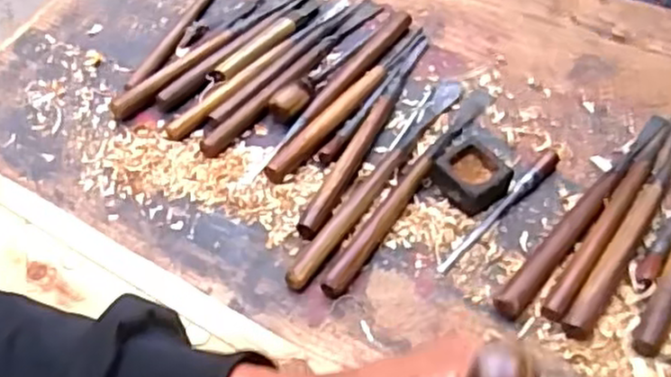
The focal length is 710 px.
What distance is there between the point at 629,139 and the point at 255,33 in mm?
352

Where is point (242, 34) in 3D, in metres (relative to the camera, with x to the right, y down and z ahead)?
(-0.093, -0.155, 0.704)

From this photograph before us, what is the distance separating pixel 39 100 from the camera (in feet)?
2.144

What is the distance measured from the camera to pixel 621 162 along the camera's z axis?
2.029 ft

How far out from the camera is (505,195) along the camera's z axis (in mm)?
593

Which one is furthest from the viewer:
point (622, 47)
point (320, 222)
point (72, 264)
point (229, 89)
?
point (622, 47)

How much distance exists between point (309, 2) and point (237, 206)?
0.882 feet

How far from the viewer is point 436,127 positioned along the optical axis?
63.6cm

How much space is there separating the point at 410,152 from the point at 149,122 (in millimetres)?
234

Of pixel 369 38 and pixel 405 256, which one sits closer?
pixel 405 256

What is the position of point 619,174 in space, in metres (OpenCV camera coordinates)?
(0.228, -0.013, 0.611)

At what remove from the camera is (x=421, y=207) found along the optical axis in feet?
1.938

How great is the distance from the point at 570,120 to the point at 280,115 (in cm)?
25.5

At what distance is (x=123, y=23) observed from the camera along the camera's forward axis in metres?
0.720

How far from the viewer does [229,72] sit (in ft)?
2.183

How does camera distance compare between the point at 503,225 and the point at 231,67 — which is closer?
the point at 503,225

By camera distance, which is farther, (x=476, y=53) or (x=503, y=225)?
(x=476, y=53)

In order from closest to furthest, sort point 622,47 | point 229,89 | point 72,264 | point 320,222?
point 72,264
point 320,222
point 229,89
point 622,47

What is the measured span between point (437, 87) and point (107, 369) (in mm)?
446

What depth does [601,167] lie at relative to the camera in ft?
2.031

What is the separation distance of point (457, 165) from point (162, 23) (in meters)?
0.341

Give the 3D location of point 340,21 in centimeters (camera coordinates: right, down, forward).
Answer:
(0.6, -17.1, 72.5)

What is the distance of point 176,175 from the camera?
0.601 meters
